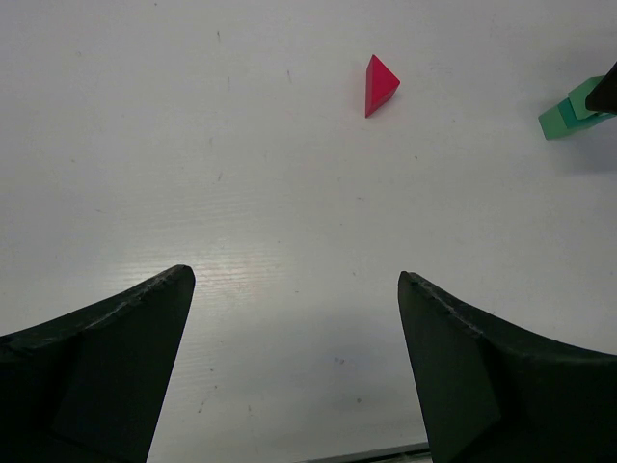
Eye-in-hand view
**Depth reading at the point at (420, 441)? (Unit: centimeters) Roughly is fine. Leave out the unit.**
35

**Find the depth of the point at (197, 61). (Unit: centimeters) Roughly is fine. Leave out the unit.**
39

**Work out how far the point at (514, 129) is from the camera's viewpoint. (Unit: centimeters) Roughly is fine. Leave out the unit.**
42

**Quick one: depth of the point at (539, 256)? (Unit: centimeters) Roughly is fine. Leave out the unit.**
40

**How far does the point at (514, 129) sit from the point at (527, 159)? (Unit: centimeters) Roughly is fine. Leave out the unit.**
4

